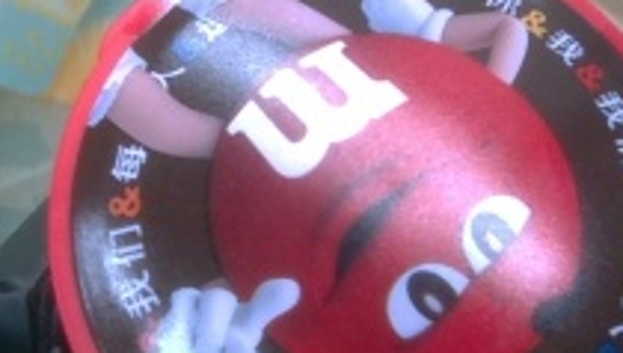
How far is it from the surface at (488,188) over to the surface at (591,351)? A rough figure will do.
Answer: A straight line from the surface at (488,188) to the surface at (591,351) would be 19 mm long.
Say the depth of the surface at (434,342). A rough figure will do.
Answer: From where the picture was taken, the surface at (434,342) is about 66 mm away.
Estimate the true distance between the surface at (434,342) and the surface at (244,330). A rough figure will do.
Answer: From the surface at (434,342) to the surface at (244,330) it is 19 mm.
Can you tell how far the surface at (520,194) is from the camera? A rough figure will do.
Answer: As far as I can tell, the surface at (520,194) is 71 mm from the camera.
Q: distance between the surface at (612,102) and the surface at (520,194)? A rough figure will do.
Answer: The estimated distance from the surface at (520,194) to the surface at (612,102) is 16 mm.
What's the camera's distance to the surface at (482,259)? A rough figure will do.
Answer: As far as I can tell, the surface at (482,259) is 69 mm from the camera.
